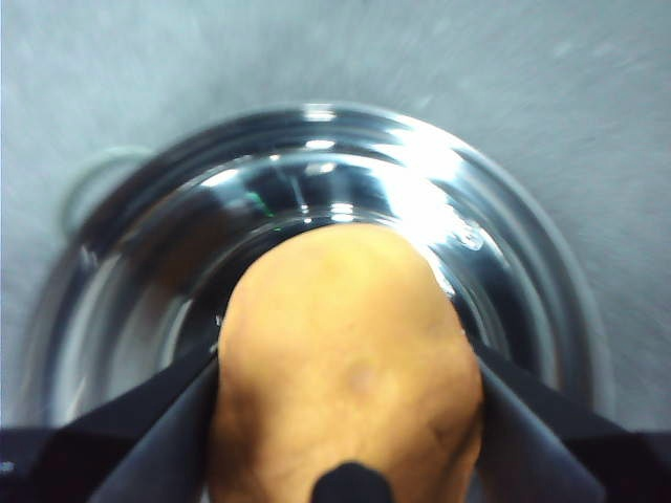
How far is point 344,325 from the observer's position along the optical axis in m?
0.084

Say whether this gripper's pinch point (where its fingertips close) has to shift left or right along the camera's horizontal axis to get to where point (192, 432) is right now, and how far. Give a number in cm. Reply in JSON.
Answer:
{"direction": "left", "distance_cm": 3.1}

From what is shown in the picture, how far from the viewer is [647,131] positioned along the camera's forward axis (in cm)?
35.8

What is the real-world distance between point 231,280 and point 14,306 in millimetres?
197

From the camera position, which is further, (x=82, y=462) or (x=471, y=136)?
(x=471, y=136)

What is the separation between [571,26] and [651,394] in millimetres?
299

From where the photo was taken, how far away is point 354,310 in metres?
0.086

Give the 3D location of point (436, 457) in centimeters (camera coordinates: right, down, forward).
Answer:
(1.6, 3.7, 8.4)

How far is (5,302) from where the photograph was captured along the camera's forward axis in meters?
0.366

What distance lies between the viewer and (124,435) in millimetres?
77

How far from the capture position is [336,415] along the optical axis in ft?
0.258

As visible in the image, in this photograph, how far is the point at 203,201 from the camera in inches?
10.02

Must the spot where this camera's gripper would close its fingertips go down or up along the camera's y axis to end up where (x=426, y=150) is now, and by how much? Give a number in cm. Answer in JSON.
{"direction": "up", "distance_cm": 7.2}

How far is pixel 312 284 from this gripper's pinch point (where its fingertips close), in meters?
0.049

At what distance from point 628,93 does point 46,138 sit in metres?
0.488

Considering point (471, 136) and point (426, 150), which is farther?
point (471, 136)

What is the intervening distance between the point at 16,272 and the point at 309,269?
0.378 m

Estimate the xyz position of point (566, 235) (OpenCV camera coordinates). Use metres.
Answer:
(0.158, -0.011, 0.337)

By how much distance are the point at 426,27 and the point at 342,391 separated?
0.412 metres

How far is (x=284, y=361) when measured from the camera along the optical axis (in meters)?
0.084

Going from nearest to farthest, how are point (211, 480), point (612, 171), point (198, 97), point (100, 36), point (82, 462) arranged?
1. point (82, 462)
2. point (211, 480)
3. point (612, 171)
4. point (198, 97)
5. point (100, 36)

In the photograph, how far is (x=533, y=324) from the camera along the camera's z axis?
0.639 feet

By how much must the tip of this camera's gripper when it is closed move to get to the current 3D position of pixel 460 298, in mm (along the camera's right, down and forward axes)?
(60, -1, 106)

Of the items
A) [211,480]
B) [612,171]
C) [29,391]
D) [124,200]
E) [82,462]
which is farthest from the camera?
[612,171]

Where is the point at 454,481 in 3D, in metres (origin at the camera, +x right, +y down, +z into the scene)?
(0.021, 0.044, 0.090)

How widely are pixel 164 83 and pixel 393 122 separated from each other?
0.293m

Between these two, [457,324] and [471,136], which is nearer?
[457,324]
